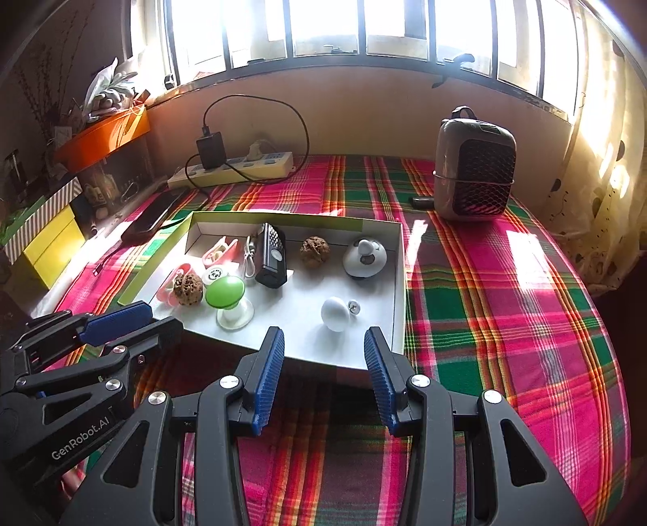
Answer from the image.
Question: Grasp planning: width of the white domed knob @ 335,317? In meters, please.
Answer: about 0.024m

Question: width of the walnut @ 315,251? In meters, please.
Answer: about 0.028m

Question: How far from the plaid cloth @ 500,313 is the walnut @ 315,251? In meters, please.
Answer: about 0.184m

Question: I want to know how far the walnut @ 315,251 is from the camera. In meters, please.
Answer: about 0.221m

